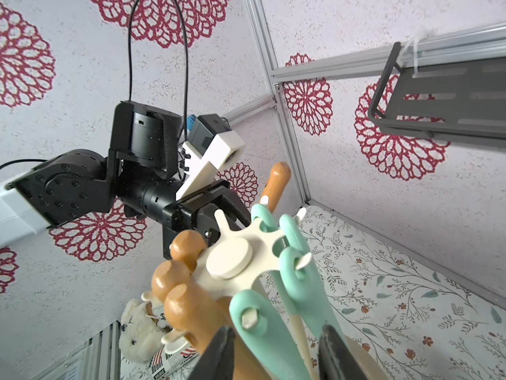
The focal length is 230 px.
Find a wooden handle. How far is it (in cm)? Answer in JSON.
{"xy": [279, 177], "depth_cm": 20.6}
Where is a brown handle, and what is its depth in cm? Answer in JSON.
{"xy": [188, 244], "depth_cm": 14.5}
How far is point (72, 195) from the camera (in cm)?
24.3
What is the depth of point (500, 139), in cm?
26.8
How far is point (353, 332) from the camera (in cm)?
48.5
